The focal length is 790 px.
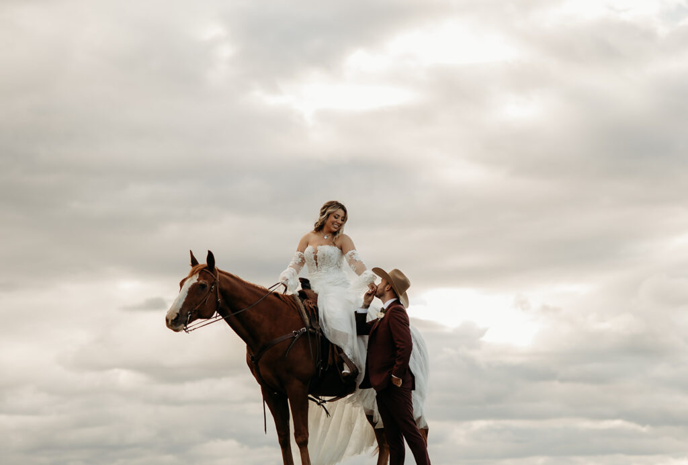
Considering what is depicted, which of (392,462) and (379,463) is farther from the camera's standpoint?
(379,463)

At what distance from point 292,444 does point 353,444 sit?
1400 mm

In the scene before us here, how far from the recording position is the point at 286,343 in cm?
1294

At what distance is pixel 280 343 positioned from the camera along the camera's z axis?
12898 millimetres

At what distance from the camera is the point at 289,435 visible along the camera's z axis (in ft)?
43.9

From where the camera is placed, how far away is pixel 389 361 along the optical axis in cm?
1177

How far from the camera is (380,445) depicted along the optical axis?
14.7m

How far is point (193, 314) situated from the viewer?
471 inches

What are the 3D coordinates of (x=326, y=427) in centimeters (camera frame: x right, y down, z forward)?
(-34, 374, 1526)

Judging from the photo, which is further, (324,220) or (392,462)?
(324,220)

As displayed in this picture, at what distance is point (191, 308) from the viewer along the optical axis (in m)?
11.9

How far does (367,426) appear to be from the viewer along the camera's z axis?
1520 centimetres

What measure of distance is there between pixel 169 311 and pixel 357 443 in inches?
208

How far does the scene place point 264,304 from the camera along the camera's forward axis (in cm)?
1296

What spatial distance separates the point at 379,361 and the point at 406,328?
0.69 meters

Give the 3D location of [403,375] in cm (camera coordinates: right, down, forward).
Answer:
(88, 210, 1169)

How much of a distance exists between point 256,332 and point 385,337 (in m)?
2.27

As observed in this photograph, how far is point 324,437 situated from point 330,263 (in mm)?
3464

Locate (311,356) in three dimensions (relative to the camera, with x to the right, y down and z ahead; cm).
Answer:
(-54, 205, 1313)

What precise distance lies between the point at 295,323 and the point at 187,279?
2157 mm
